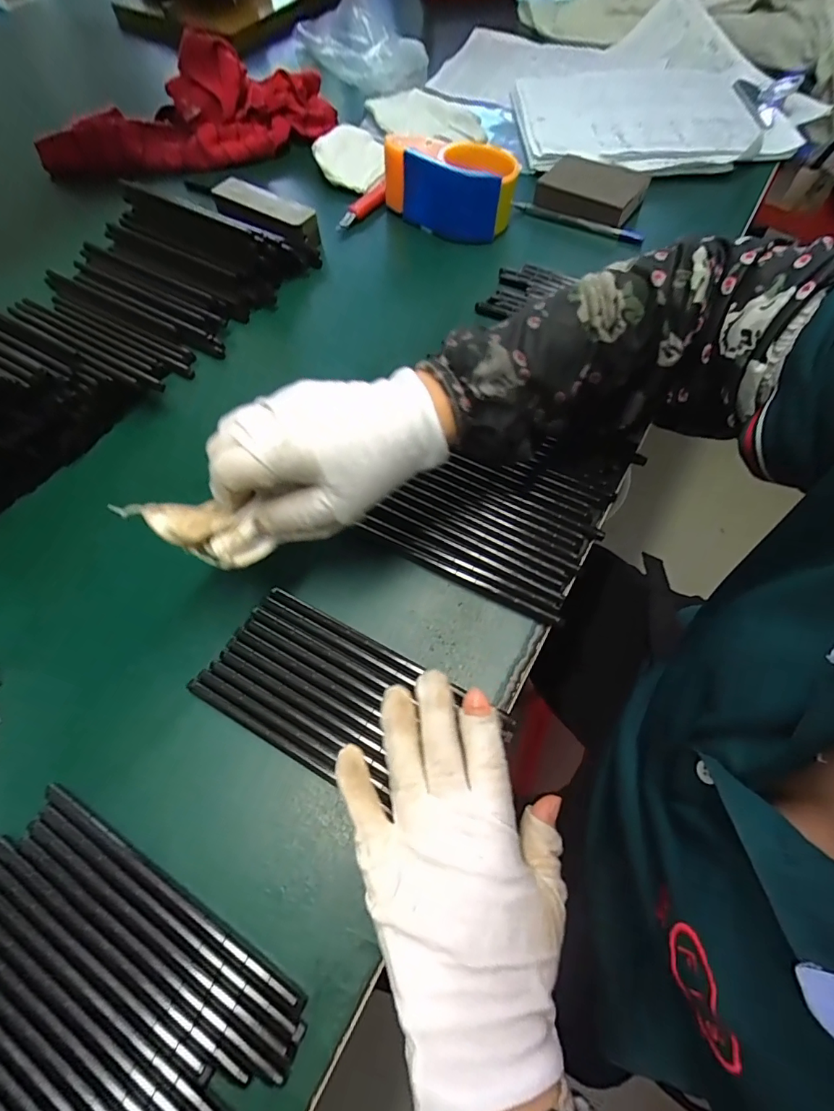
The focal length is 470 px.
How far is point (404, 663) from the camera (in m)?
0.288
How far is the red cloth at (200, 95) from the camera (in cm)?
55.6
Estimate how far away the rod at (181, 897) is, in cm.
24.0
